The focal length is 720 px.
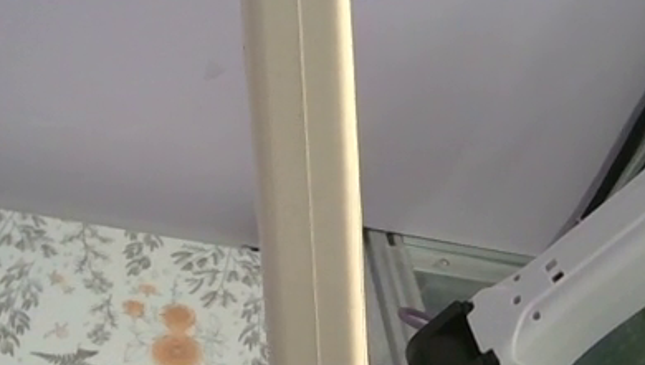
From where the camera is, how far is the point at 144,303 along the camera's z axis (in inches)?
23.97

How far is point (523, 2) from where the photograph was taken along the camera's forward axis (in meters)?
0.676

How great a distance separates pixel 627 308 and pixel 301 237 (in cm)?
38.3

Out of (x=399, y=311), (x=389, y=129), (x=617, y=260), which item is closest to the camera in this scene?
(x=617, y=260)

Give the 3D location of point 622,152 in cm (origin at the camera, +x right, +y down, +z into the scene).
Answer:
(32.0, -3.0, 77.2)

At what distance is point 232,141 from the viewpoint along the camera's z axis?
2.335ft

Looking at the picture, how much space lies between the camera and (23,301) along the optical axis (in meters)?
0.571

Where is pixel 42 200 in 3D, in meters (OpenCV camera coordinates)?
(-0.281, 0.019, 0.716)

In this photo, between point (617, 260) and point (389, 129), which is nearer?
point (617, 260)

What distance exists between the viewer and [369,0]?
2.154ft

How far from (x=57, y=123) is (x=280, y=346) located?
25.24 inches

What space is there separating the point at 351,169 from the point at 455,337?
404mm

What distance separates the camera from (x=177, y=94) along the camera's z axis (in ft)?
2.228

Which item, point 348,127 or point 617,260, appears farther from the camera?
point 617,260

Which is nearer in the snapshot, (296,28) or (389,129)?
(296,28)

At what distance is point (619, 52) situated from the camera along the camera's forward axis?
71.5 centimetres

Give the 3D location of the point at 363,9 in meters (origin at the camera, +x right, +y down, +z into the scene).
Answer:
(0.036, -0.153, 0.660)

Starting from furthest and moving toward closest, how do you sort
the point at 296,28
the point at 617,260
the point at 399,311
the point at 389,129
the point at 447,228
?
the point at 447,228, the point at 389,129, the point at 399,311, the point at 617,260, the point at 296,28

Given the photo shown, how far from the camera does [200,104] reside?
0.688 meters

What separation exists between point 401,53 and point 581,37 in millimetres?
175

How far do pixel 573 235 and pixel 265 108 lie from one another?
0.389 meters

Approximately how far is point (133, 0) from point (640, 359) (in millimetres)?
621

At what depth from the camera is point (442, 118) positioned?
0.732 m
